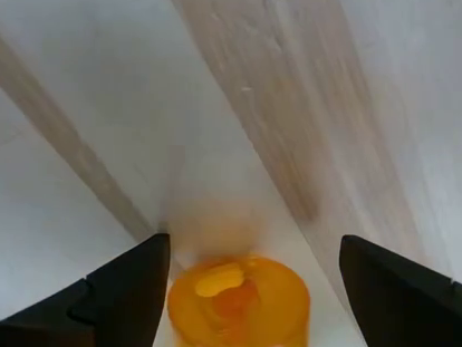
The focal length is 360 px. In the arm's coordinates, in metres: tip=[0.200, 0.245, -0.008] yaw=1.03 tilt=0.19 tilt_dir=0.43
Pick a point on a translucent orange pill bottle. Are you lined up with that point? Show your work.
Translucent orange pill bottle: pixel (238, 302)
Spot straight below the gripper: (255, 248)
Error right in the picture ≈ -0.008 m
Error up in the picture ≈ -0.006 m
Picture right, in the arm's axes = (cos(yaw), sin(yaw)) = (cos(1.03), sin(1.03)) = (0.515, 0.857)
Picture up, in the arm's axes = (-sin(yaw), cos(yaw)) = (-0.857, 0.515)
Move = error right × picture right + error up × picture up = -0.008 × (0.515, 0.857) + (-0.006) × (-0.857, 0.515) = (0.001, -0.010) m
Goal = tip + move = (0.200, 0.245) + (0.001, -0.010) = (0.201, 0.235) m
Distance to move = √(0.001² + (-0.010)²) = 0.010 m
Lined up (within 0.02 m)? 0.010 < 0.02, so yes
